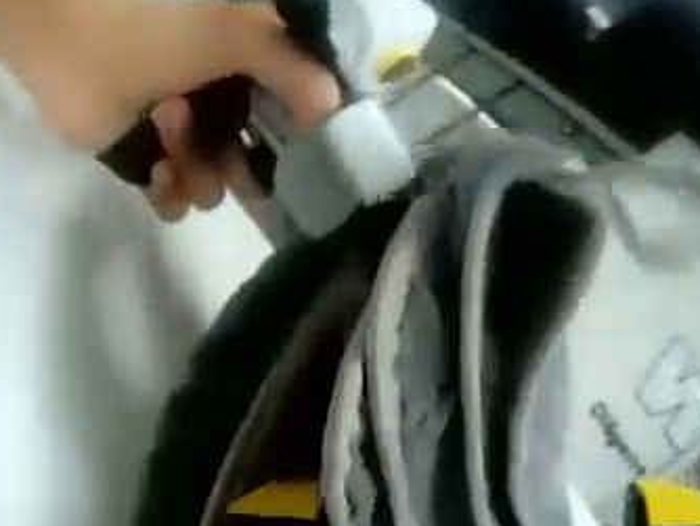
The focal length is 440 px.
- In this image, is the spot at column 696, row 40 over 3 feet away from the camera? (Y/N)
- Y
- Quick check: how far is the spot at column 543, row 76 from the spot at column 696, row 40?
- roughly 7 feet
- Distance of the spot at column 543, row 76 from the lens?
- roughly 13 feet
